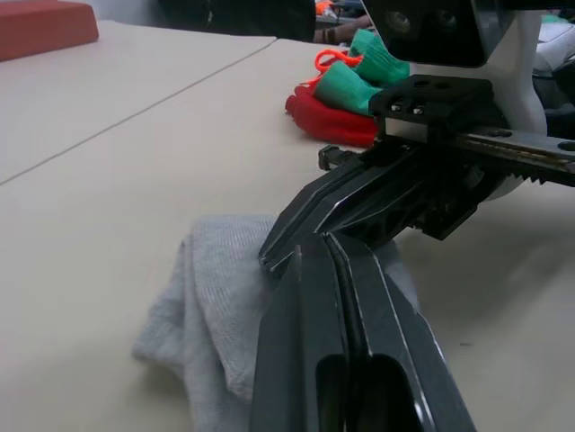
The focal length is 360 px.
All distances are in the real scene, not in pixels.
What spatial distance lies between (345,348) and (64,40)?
650 millimetres

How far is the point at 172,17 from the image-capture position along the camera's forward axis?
33.82 inches

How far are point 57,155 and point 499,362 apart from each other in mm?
309

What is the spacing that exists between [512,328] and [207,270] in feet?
0.43

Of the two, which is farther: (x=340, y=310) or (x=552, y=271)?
(x=552, y=271)

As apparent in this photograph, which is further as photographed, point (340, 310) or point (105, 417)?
point (105, 417)

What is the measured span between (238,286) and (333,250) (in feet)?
0.13

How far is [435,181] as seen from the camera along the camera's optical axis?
13.0cm

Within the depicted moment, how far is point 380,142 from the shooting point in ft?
0.47

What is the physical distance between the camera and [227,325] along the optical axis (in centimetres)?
10.2

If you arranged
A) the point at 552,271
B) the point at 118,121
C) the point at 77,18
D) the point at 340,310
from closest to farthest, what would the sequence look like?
the point at 340,310
the point at 552,271
the point at 118,121
the point at 77,18

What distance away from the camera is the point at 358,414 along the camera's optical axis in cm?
6.2

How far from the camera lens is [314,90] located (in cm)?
31.1

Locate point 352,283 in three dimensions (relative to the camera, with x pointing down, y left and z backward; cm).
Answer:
(1.3, -1.3, -6.9)

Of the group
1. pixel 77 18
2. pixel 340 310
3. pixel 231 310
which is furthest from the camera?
pixel 77 18

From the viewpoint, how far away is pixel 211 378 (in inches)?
3.92

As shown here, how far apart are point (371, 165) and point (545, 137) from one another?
5.7 cm

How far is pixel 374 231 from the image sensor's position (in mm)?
115

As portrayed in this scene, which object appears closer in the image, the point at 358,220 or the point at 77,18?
the point at 358,220

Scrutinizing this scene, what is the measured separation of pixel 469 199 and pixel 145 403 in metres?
0.14

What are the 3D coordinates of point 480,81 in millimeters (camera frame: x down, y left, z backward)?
(-49, -71, -129)

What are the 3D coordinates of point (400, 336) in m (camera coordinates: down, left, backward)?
(0.021, -0.020, -0.061)

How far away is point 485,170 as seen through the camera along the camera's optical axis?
14.3 cm
